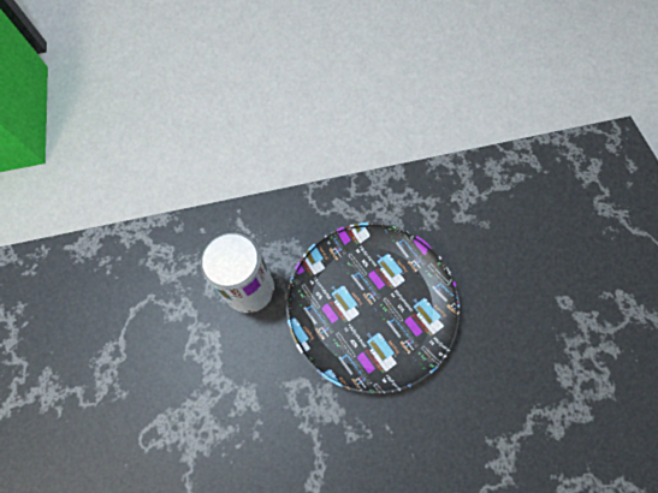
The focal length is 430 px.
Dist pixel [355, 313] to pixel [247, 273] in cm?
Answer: 17.1
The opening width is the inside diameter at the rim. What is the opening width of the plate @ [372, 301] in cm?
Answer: 21.8
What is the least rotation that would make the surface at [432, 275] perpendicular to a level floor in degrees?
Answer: 67
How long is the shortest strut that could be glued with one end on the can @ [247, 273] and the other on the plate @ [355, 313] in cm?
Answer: 2.1
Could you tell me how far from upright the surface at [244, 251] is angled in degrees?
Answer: 90
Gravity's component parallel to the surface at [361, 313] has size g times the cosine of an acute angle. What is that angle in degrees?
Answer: 90
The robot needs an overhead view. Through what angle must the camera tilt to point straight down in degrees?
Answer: 21
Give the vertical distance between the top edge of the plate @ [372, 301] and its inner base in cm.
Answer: 1.9
